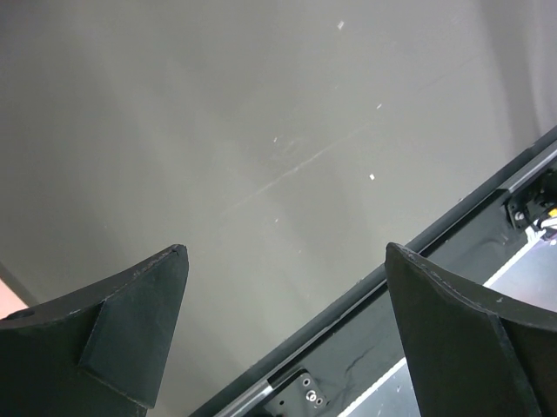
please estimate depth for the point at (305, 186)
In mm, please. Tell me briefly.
Seen from the camera, the point at (305, 186) lies at a depth of 410 mm.

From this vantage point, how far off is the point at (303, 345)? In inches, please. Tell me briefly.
The estimated depth of the point at (303, 345) from the camera is 17.7 in.

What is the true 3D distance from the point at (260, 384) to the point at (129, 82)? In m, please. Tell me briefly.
Between the point at (260, 384) and the point at (129, 82), the distance is 0.379 m.

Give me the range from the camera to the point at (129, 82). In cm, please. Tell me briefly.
The estimated depth of the point at (129, 82) from the camera is 32.0 cm.

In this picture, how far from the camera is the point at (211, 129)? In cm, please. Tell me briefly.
The depth of the point at (211, 129) is 35.6 cm.

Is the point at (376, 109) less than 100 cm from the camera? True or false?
True.

